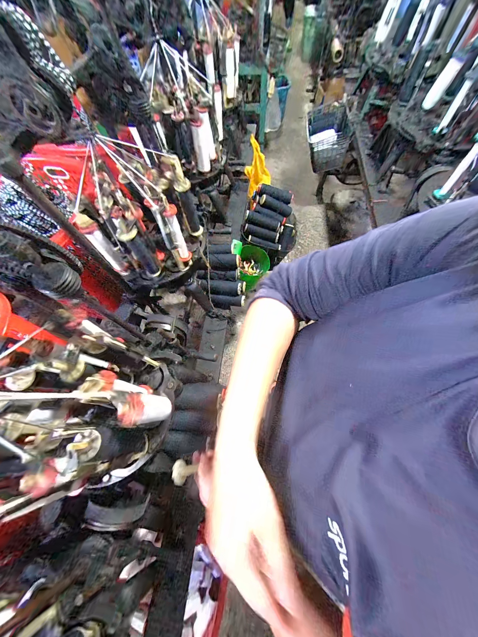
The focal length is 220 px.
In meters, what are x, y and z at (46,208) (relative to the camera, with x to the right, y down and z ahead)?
(-0.356, -0.203, 0.400)

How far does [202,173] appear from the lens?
81.7 centimetres

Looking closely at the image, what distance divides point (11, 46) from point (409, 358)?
636 mm

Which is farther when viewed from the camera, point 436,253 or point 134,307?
point 134,307

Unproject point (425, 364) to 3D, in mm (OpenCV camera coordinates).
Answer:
(149, 37, 172)

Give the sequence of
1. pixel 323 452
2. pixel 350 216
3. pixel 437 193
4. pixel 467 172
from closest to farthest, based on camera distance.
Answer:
1. pixel 323 452
2. pixel 467 172
3. pixel 437 193
4. pixel 350 216

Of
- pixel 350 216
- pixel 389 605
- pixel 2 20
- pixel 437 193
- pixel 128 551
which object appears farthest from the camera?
pixel 350 216

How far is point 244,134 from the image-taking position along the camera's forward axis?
3.537 ft

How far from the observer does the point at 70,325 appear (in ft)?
1.330

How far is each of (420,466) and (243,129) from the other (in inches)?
55.77

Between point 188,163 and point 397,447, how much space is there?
38.19 inches

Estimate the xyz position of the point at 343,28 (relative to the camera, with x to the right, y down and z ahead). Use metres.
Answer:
(0.559, -1.546, 1.147)

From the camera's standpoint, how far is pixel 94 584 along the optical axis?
39.6cm

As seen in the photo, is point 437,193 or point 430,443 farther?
point 437,193

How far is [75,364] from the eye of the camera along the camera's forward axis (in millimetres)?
372

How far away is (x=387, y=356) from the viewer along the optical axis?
0.648 ft

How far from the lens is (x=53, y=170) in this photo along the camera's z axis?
71.0 cm

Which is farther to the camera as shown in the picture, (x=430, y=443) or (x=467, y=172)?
(x=467, y=172)

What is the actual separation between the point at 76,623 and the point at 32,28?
0.942 m

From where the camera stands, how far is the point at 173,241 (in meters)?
0.574

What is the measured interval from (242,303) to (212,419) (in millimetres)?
415

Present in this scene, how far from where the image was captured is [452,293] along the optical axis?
0.169 m

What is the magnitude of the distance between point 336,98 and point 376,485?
164.8 cm
